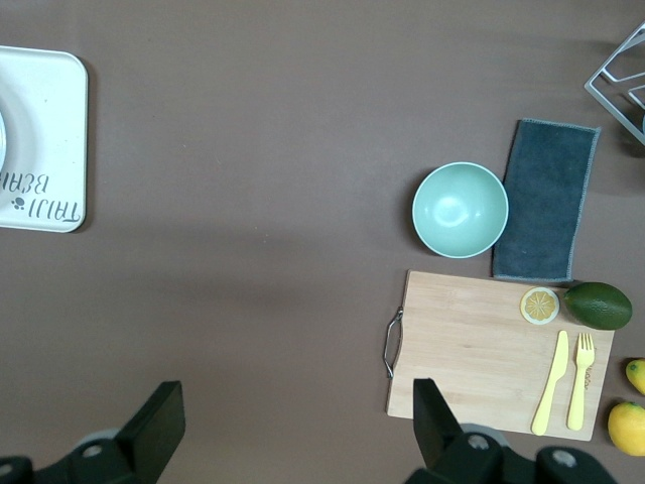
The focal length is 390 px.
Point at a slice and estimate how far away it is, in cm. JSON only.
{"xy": [538, 305], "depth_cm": 59.3}
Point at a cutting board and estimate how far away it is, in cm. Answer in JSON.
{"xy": [469, 340], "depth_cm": 60.3}
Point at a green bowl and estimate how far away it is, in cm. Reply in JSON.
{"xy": [460, 206], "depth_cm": 57.9}
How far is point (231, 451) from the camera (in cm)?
64.0
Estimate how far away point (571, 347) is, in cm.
60.2
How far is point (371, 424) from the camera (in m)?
0.63
